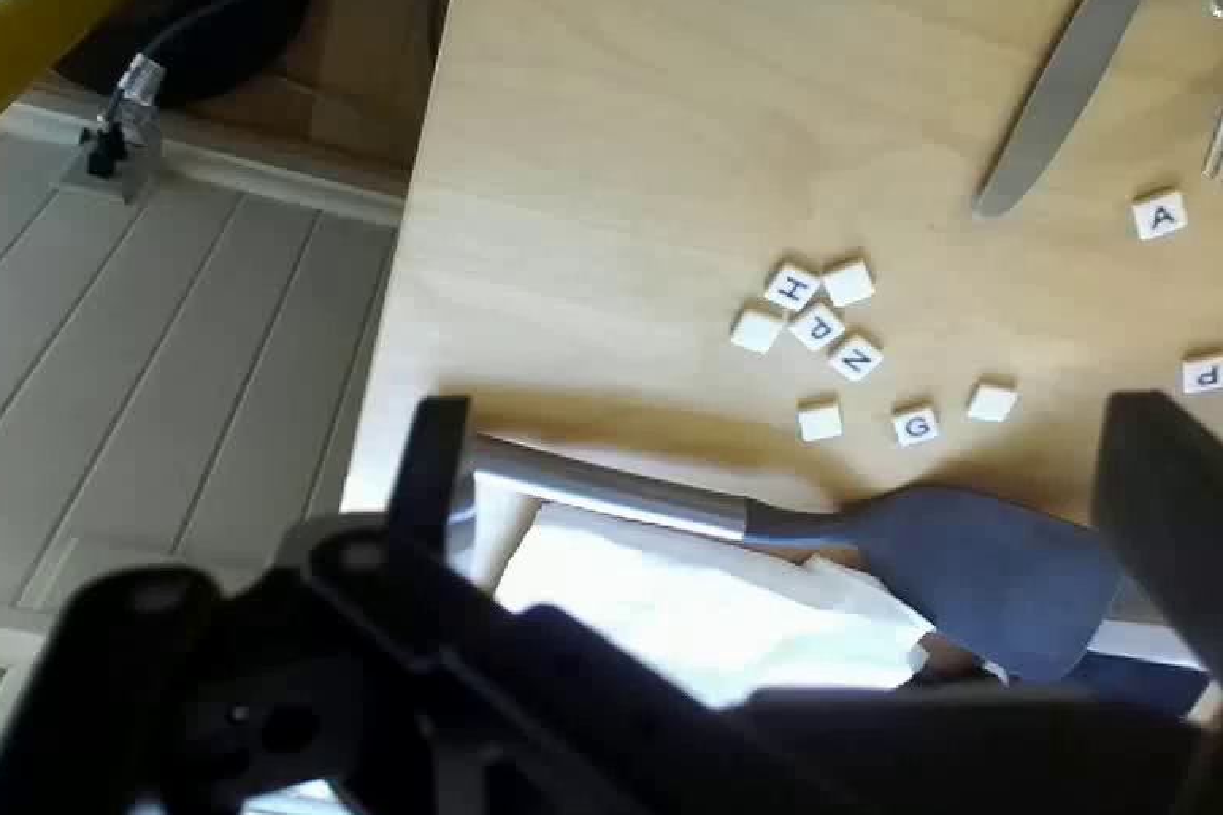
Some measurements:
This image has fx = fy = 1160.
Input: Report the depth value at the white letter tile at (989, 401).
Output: about 54.5 cm
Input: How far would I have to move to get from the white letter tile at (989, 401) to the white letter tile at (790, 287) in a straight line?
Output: about 11.8 cm
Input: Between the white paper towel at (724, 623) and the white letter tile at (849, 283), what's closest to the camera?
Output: the white letter tile
